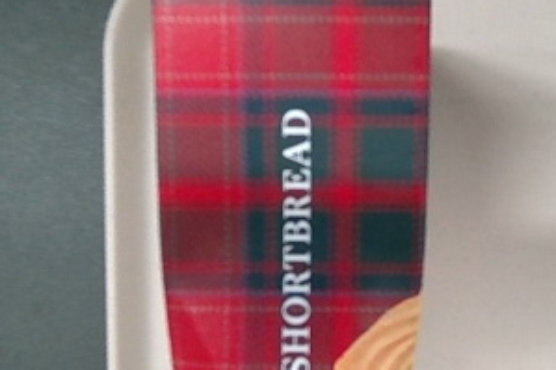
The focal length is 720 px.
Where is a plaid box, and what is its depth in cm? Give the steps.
Location: (263, 38)
Endpoints: (168, 295), (411, 295)
Apparent size = 411 − 168 = 243 px
True size ≈ 3.6 cm
Depth = focal length × true size / apparent size = 720 × 3.6 / 243 = 10.7 cm
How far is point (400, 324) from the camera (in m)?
0.107
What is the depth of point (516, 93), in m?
0.223
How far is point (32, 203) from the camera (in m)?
0.231
